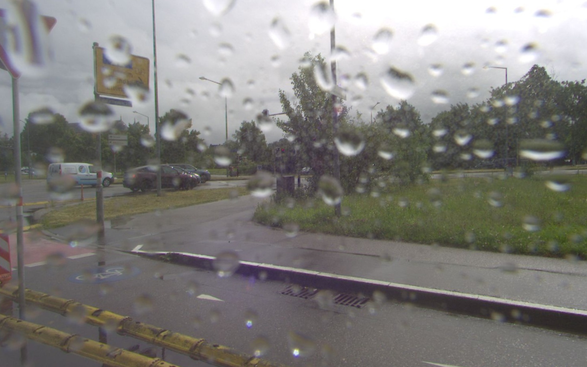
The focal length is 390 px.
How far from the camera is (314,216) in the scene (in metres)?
9.39

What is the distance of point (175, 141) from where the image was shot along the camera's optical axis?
60.0 metres

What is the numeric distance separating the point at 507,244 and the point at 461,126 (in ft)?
201

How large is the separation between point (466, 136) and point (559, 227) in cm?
6109

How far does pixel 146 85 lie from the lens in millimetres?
10523

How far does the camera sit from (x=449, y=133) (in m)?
63.8

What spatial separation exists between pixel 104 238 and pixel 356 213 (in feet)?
19.0

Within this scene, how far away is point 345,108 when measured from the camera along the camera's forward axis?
17006 millimetres

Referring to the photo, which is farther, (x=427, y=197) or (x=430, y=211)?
(x=427, y=197)

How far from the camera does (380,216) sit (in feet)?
28.5

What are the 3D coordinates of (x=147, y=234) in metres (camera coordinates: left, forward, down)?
(3.38, 9.13, 1.14)

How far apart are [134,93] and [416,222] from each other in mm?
7670

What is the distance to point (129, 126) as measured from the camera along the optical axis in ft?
221

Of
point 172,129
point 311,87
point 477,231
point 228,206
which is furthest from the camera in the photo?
point 172,129

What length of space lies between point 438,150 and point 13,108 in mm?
62554

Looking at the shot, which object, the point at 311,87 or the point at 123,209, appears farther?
the point at 311,87

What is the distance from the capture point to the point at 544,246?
6.05 m

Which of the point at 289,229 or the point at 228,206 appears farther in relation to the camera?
the point at 228,206

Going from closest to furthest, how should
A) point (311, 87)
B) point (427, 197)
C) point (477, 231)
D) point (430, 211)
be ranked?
point (477, 231)
point (430, 211)
point (427, 197)
point (311, 87)

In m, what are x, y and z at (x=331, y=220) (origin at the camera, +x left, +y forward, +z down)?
(-0.84, 8.83, 0.80)

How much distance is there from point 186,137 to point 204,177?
97.2ft

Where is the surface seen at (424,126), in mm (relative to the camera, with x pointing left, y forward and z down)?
(-20497, 61185, -8553)

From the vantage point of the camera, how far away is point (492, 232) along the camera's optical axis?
22.7 feet
